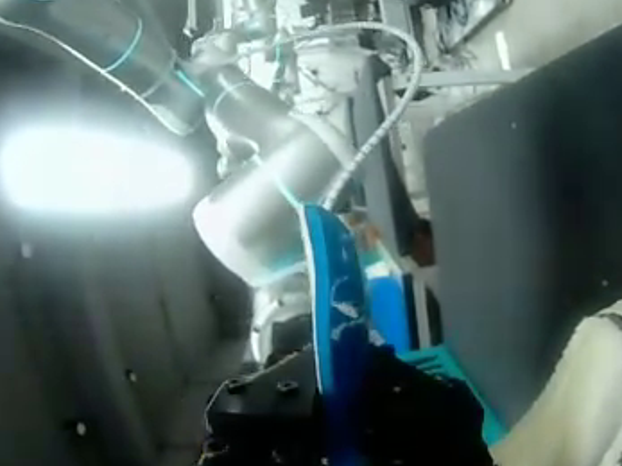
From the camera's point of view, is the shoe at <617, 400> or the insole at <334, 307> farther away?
I'd go with the shoe.
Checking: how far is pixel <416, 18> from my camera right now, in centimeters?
Its depth is about 270.8 cm.
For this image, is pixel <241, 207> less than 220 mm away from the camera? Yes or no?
no
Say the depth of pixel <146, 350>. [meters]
I'd estimate 3.770 m.
